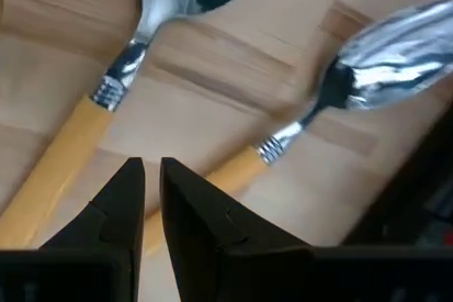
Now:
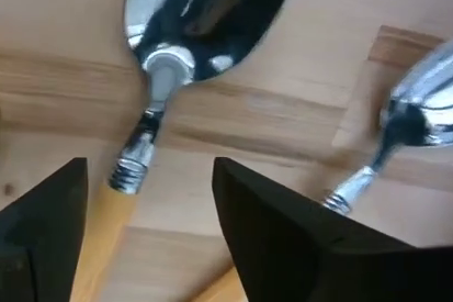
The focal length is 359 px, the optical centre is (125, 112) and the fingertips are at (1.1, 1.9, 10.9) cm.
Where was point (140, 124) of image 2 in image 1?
[127, 49]
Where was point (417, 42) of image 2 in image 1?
[356, 19]
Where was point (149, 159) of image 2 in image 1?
[130, 82]
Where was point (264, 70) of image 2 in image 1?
[238, 19]
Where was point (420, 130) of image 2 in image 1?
[347, 94]
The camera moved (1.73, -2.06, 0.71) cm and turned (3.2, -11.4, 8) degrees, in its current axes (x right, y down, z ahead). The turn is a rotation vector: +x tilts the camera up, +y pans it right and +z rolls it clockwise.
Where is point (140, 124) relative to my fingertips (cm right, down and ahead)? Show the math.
Same point in image 1: (127, 49)
Lens distortion: small
Corrected for the turn = (127, 49) rotated by (-3.2, 11.4, -8) degrees = (191, 64)
Disparity in y = 64 - 124 = -60 px
Pixels from centre = 64 - 112 = -48 px
Depth = (focal length · move down - pixels from centre · move ahead) / disparity = (359 · (-2.06) - (-48) · 0.71) / (-60) = (-739.54 - (-34.08)) / (-60) = -705.46 / (-60) = 11.8 cm
Right of the camera = (x - centre x) · depth / focal length = (140 - 125) · 11.8 / 359 = 0.5 cm
Down from the camera = (y - centre y) · depth / focal length = (124 - 112) · 11.8 / 359 = 0.4 cm
Offset = (right, down, depth) - fingertips = (0.5, 0.4, 11.8) - (1.1, 1.9, 10.9) = (-0.6, -1.5, 0.9) cm
Between the fingers? maybe
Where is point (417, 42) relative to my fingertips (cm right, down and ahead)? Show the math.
Same point in image 1: (356, 19)
Lens distortion: small
Corrected for the turn = (356, 19) rotated by (-3.2, 11.4, -8) degrees = (450, -14)
Disparity in y = -14 - 42 = -56 px
Pixels from centre = -14 - 112 = -126 px
Depth = (focal length · move down - pixels from centre · move ahead) / disparity = (359 · (-2.06) - (-126) · 0.71) / (-56) = (-739.54 - (-89.46)) / (-56) = -650.08 / (-56) = 11.6 cm
Right of the camera ≈ 9.6 cm
Down from the camera ≈ -2.3 cm
Offset = (right, down, depth) - fingertips = (9.6, -2.3, 11.6) - (1.1, 1.9, 10.9) = (8.5, -4.2, 0.7) cm
Between the fingers? no
